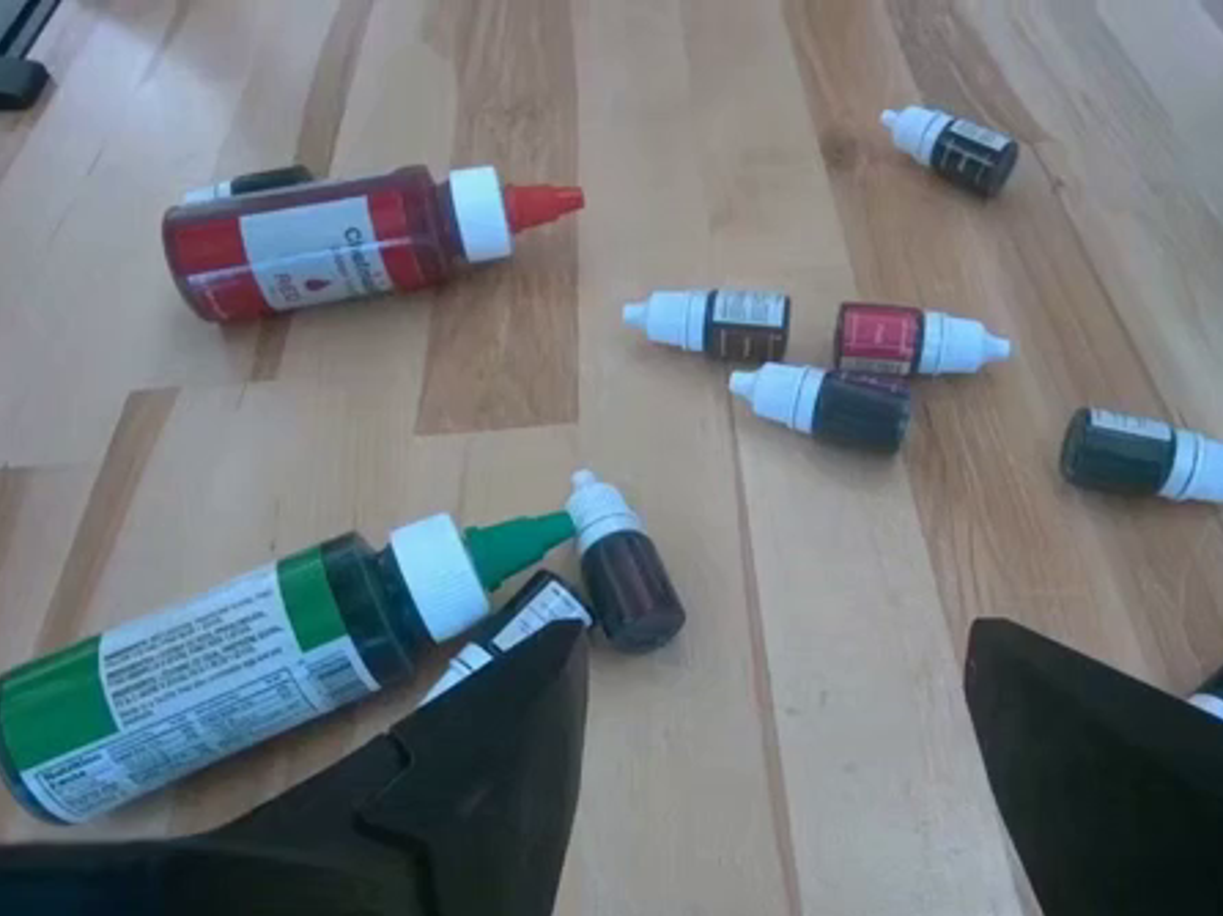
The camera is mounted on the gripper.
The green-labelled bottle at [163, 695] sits 6.9 inches from the camera.
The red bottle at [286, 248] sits 10.1 inches from the camera.
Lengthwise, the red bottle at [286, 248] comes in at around 4.8 inches.
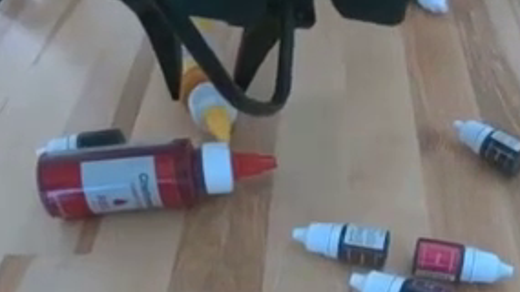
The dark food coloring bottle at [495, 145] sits 13.6 inches from the camera.
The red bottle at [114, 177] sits 11.8 inches from the camera.
